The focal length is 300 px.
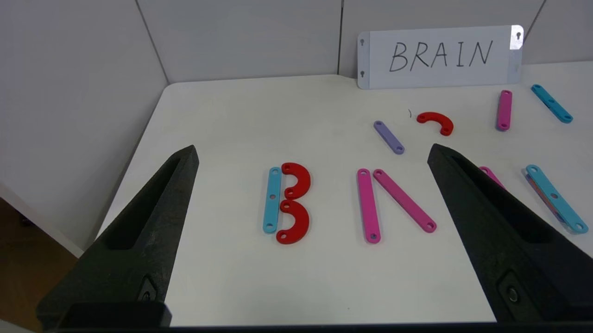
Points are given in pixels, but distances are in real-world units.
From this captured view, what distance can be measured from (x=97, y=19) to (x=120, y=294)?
1.858 feet

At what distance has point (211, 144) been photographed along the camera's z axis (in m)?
0.55

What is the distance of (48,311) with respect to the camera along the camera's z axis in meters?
0.06

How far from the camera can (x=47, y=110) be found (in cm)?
40.3

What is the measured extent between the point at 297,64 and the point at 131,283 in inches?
25.59

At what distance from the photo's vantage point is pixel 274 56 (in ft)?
2.15

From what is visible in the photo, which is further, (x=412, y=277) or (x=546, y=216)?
(x=546, y=216)

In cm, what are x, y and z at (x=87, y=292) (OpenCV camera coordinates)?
(-4.5, 2.8, 6.4)

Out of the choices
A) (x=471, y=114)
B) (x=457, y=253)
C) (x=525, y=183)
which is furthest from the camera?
(x=471, y=114)

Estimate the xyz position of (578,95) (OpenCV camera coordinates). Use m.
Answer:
(0.545, -0.132, 0.566)

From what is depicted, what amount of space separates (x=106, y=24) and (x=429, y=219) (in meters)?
0.60

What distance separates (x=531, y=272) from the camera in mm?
70

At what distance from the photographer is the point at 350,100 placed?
603mm

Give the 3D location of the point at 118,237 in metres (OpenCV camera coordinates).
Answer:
(-0.046, 0.019, 0.078)

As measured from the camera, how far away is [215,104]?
62.9 centimetres

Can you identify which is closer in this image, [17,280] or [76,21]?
[76,21]

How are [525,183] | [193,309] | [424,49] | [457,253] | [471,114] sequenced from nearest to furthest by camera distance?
[193,309]
[457,253]
[525,183]
[471,114]
[424,49]

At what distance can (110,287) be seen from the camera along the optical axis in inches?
2.59

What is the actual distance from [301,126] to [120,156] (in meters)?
0.34

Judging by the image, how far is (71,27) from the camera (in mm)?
432

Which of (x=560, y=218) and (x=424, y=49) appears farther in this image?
(x=424, y=49)

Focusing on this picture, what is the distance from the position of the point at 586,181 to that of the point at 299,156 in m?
0.43

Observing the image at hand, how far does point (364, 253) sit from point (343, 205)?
78mm
